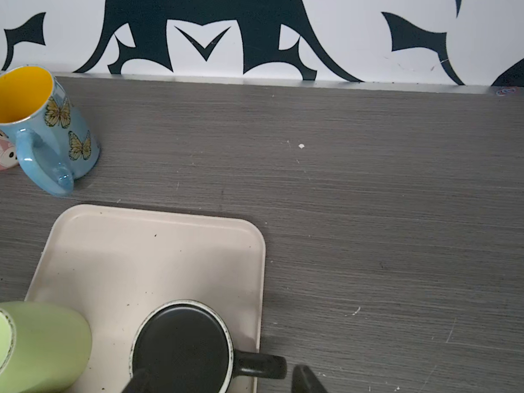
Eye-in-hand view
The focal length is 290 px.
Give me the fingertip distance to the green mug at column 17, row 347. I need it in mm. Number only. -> 211
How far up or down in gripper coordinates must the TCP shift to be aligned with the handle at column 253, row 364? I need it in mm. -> down: 109
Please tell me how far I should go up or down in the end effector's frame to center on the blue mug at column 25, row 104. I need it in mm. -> up: 42
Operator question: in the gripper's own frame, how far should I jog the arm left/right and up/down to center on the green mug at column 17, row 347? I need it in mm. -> left: 158, then down: 101
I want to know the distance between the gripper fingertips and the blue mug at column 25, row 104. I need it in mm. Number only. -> 405
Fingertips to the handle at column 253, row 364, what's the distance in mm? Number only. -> 143
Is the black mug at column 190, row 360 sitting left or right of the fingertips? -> left
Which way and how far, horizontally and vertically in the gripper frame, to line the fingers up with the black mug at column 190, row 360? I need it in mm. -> left: 22, then down: 102
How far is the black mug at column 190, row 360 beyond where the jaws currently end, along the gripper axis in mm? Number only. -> 86
